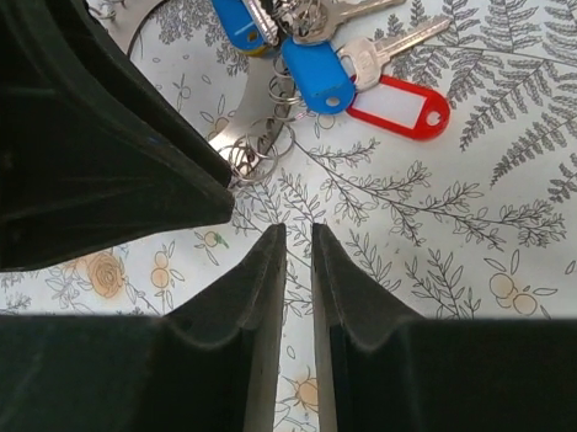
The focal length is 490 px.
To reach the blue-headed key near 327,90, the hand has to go right.
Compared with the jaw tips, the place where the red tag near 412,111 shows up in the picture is higher.
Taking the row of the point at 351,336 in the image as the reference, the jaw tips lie above it.
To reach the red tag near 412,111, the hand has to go right.
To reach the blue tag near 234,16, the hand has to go left.
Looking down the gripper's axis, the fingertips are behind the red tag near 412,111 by 0.07 m.
